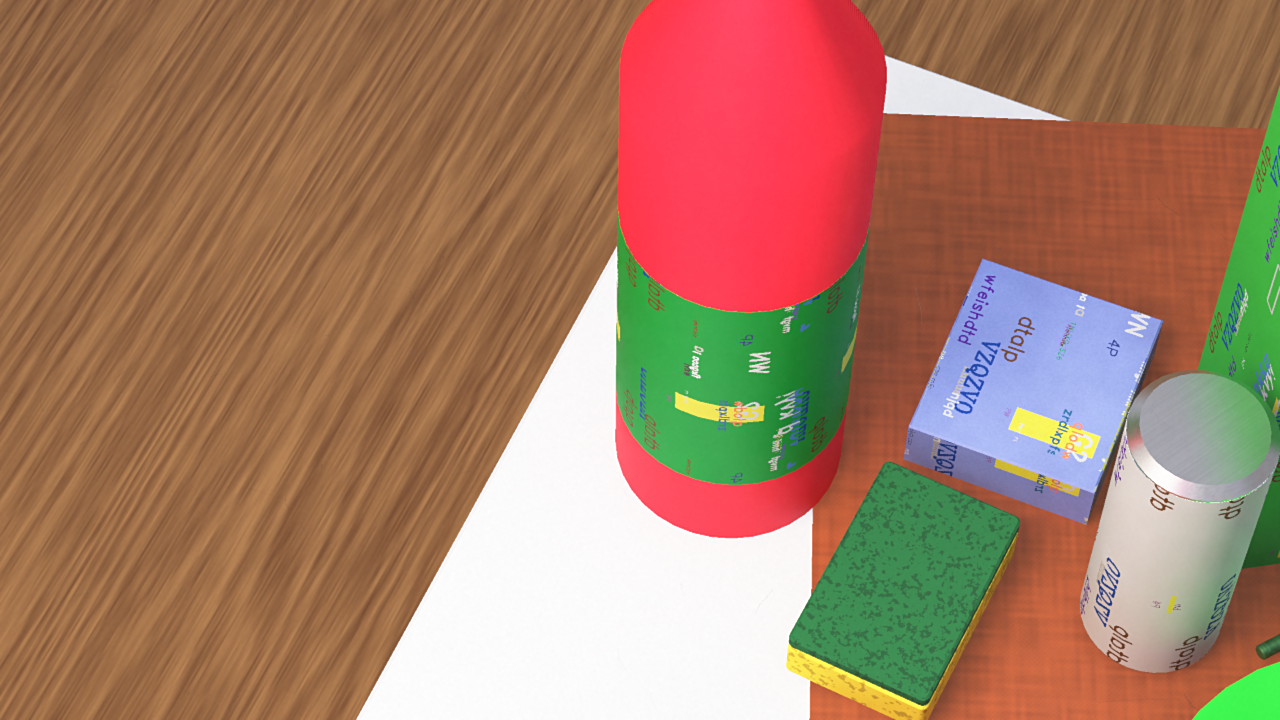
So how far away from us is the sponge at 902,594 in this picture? 3.9 feet, roughly.
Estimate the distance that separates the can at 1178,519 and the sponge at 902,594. 0.4 feet
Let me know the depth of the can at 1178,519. Estimated at 3.7 feet.
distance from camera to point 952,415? Point 952,415 sits about 4.1 feet away.
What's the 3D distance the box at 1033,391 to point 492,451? Roughly 3.1 feet.
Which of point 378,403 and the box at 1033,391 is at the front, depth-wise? Closer: the box at 1033,391
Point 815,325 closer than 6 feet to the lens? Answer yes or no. Yes.
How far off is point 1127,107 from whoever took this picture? That's 7.6 feet.
